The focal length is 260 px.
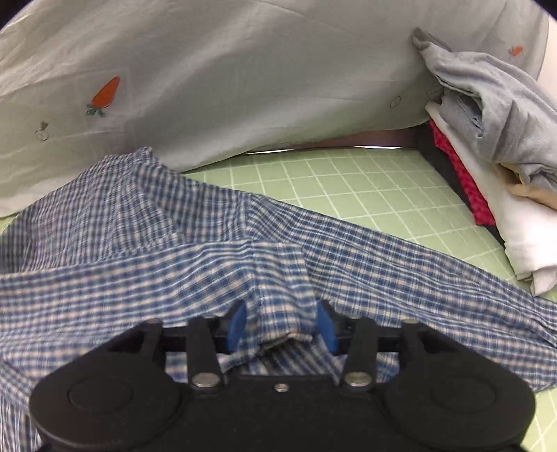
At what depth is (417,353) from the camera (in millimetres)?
66

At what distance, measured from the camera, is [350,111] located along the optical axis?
0.350m

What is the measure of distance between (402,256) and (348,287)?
3.16 inches

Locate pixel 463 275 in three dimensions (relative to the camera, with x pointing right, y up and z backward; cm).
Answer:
(18.9, -3.9, -22.4)

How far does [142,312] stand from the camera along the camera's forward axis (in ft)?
0.597

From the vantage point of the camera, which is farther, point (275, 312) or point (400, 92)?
point (400, 92)

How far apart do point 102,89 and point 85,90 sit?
2.6 centimetres

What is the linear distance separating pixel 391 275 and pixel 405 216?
11.2cm

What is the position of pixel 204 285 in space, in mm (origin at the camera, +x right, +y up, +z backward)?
(-60, -35, -187)

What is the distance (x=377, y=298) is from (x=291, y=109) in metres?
0.274

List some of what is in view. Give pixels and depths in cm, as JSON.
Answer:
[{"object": "checked shirt", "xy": [400, 264], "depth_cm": 24.3}, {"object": "green mat", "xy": [366, 181], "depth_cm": 35.5}]

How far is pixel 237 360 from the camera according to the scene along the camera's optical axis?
0.160 meters

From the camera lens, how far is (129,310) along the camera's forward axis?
182 mm

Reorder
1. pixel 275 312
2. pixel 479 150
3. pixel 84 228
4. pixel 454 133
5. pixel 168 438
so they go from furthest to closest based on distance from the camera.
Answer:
pixel 454 133 > pixel 84 228 > pixel 479 150 > pixel 275 312 > pixel 168 438

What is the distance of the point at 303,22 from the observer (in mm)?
226

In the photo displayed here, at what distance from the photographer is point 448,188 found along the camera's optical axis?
36.1 centimetres

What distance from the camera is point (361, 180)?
357 mm

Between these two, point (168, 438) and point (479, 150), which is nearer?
point (168, 438)
